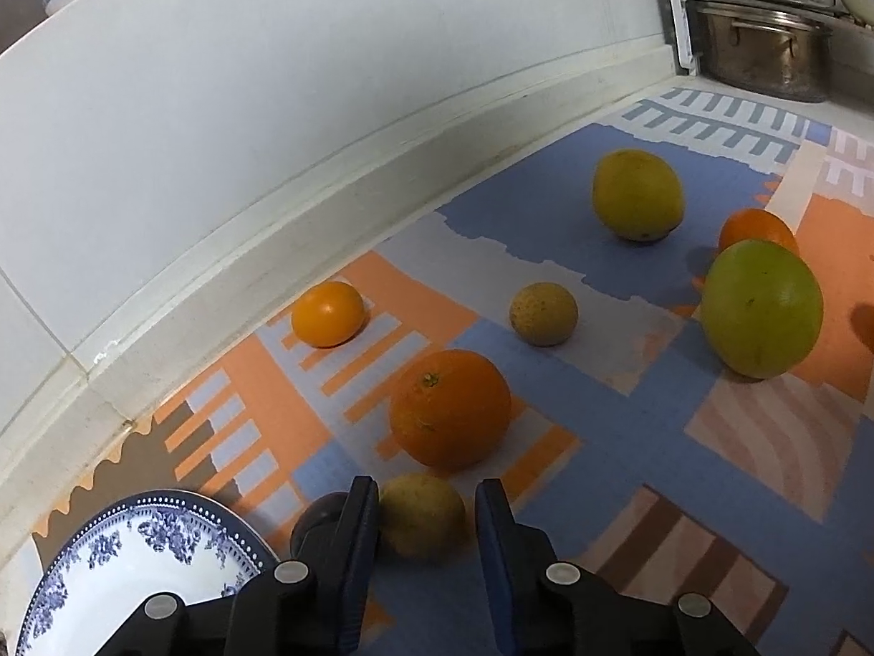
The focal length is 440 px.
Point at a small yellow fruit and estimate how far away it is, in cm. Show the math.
Location: (544, 311)
Opposite edges: (509, 314), (578, 314)
Apparent size = 578 - 509 = 69 px
Real size ~ 2.8 cm
Distance = focal length * real size / apparent size = 440 * 2.8 / 69 = 17.9 cm
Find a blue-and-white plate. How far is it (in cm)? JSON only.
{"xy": [182, 544], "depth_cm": 15.2}
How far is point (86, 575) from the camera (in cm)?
15.6
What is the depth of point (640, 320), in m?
0.169
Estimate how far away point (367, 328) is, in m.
0.220
